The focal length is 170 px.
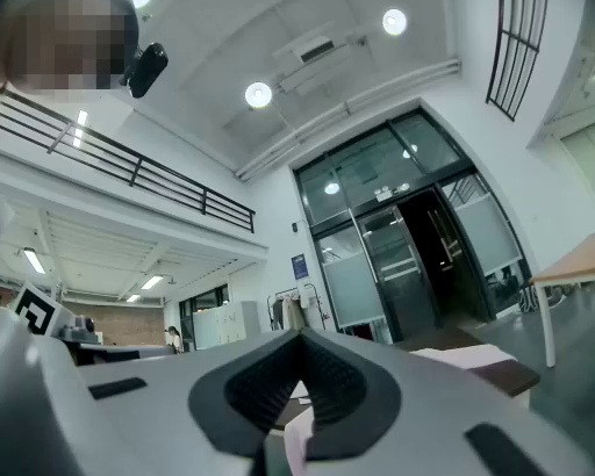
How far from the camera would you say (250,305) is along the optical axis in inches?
136.15

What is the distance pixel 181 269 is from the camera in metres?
3.86

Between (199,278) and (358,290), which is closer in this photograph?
(358,290)

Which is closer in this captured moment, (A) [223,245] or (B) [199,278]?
(A) [223,245]

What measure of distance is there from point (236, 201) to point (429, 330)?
4591 mm

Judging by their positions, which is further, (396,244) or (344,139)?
(344,139)

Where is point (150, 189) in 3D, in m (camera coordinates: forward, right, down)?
(2.169, -2.222, -0.748)

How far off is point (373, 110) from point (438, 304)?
4.08 meters

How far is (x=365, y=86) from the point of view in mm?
3218

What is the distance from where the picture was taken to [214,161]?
3.84m

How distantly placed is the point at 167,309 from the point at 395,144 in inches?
361.24

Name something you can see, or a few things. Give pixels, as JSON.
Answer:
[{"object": "robe", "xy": [467, 357]}]

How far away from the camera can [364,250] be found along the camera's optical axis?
299.3 cm

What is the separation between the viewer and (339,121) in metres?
3.57

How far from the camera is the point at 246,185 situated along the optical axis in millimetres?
4691

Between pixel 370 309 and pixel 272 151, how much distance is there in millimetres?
3980

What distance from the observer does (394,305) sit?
8.377ft

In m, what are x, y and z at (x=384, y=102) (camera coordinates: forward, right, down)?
(3.153, 1.923, -3.063)
